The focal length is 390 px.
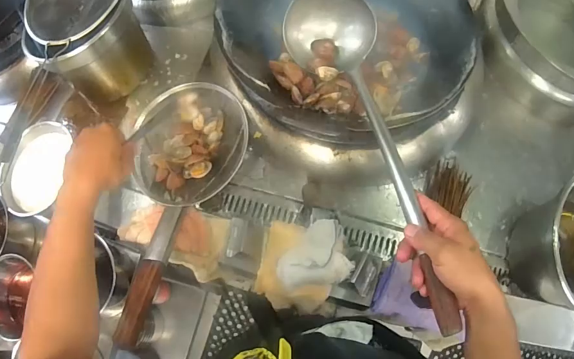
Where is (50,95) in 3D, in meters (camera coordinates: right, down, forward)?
(-0.562, -0.209, 0.805)

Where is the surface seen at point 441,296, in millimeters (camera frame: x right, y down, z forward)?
(175, 129, 403)

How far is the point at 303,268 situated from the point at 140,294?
0.234 metres

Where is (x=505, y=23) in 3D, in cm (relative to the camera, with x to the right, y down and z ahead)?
(46.2, -32.7, 68.6)

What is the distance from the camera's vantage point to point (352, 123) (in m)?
0.585

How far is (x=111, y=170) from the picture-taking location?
16.64 inches

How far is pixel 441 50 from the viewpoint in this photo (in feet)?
1.964

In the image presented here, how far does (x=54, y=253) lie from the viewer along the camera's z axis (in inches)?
14.04

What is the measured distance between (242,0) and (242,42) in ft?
0.285

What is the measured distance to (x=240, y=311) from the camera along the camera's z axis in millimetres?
1355

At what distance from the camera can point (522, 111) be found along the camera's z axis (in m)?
0.742

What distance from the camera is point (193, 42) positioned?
83.3cm

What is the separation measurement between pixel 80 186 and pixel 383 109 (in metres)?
0.430

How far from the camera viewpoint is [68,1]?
0.638 m

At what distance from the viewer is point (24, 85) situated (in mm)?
820
